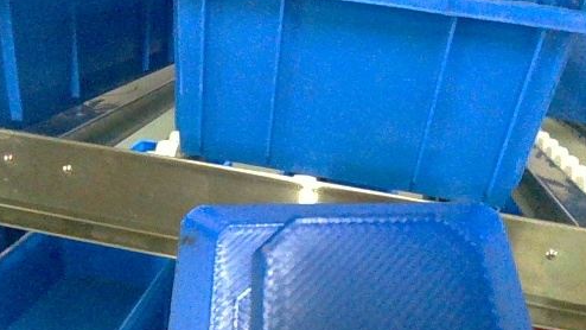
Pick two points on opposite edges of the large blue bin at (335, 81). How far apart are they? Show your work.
Actual span ≈ 30.8 cm
Edge pixels: (175, 60), (546, 109)
Span in pixels = √((546 - 175)² + (109 - 60)²) = 374 px
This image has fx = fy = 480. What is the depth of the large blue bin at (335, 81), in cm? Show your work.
Depth = focal length × actual span / span in pixels = 480 × 30.8 / 374 = 39.5 cm
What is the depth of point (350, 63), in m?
0.384
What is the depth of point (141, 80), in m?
0.622
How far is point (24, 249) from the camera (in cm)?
92.6
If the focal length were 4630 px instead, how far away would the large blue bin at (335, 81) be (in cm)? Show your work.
Depth = focal length × actual span / span in pixels = 4630 × 30.8 / 374 = 381.3 cm
